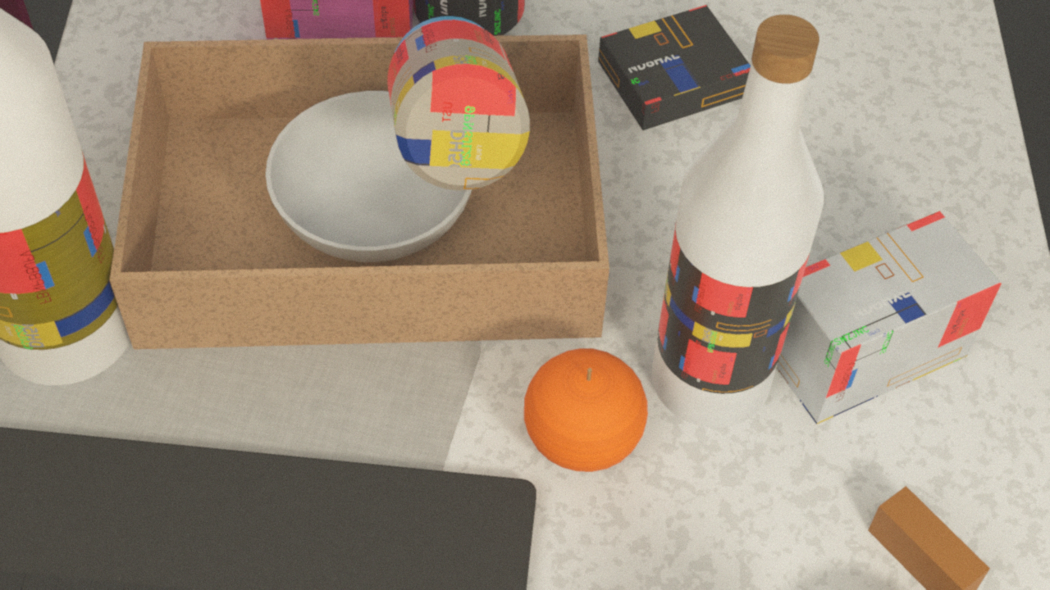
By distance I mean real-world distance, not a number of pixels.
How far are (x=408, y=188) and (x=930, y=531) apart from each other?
414 millimetres

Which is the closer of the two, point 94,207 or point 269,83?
point 94,207

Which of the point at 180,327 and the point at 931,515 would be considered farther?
the point at 180,327

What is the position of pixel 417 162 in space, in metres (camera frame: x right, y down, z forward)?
(-0.065, -0.079, 0.904)

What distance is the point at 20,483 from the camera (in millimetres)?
892

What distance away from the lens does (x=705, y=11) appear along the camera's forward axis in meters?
1.119

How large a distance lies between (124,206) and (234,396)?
0.446ft

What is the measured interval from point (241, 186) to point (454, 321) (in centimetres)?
19.6

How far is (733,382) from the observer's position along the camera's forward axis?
0.898 meters

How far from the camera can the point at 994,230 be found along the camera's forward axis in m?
1.038

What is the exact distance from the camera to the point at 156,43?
3.340 ft

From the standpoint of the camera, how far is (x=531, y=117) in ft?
3.554

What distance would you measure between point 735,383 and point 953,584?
0.168m

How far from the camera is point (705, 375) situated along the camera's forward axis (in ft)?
2.939

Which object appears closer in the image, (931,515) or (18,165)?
(18,165)

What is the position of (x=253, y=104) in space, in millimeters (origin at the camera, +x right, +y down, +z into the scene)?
(-192, -135, 1065)

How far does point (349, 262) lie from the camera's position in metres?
1.004
